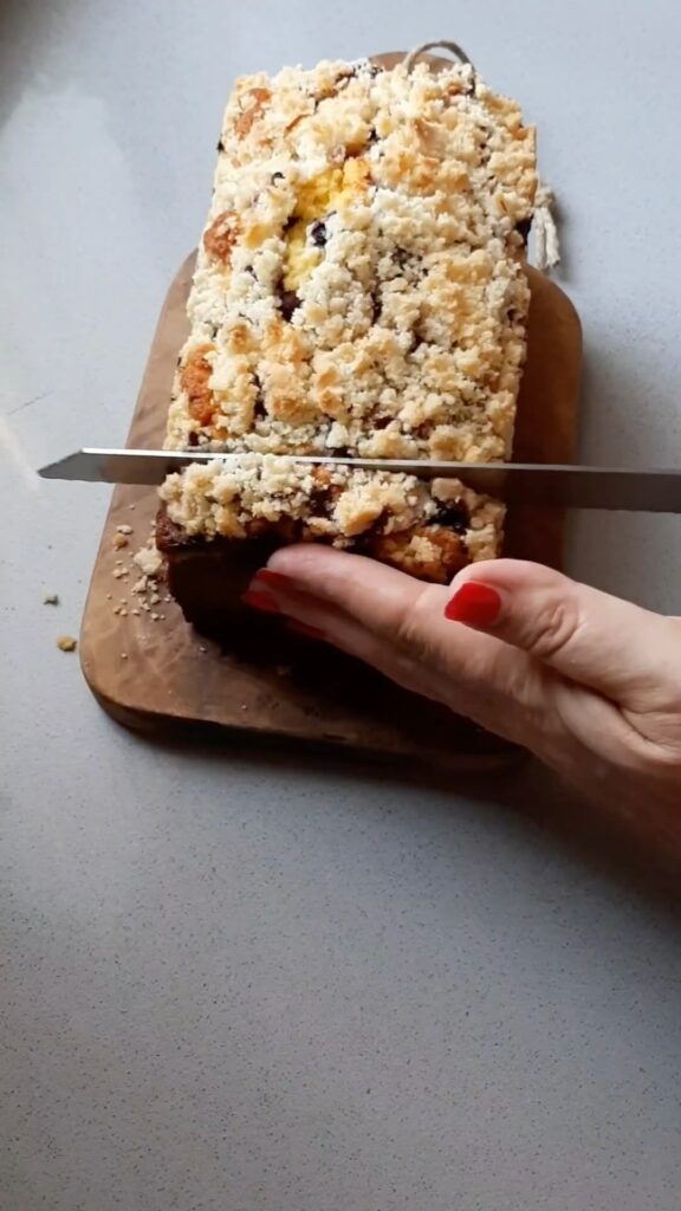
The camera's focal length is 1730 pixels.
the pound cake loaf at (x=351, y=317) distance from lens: 581 millimeters.
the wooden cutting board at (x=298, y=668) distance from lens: 640 millimeters.
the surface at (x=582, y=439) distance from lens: 704 millimeters.
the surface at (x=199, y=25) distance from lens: 812 millimeters.
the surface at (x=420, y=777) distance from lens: 640 millimeters.
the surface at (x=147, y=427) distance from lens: 688 millimeters.
